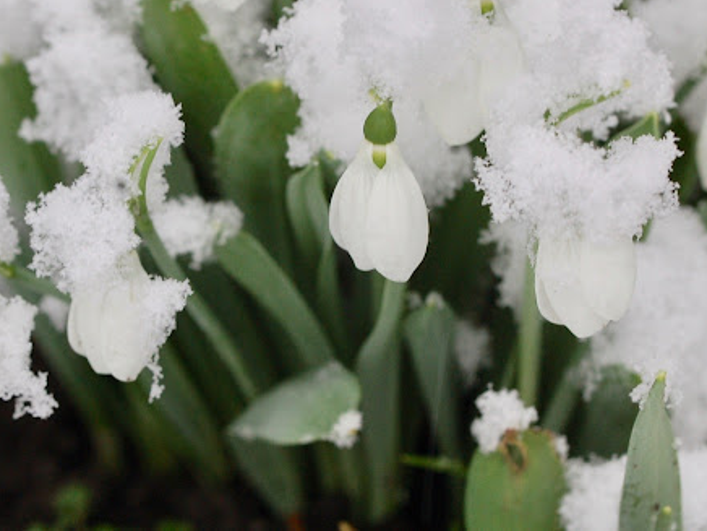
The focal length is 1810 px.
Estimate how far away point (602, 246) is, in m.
0.371
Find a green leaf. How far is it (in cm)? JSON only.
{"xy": [187, 70], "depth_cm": 46.2}
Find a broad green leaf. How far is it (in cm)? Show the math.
Position in the image: (381, 403)
Edge pixels: (378, 522), (386, 281)
Size in pixels = √((386 - 378)² + (522 - 281)²) = 241 px
Physical size ≈ 6.5 cm
Distance from the camera = focal length × physical size / size in pixels = 1810 × 6.5 / 241 = 48.8 cm
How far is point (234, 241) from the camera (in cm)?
44.7
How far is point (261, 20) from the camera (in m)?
0.485
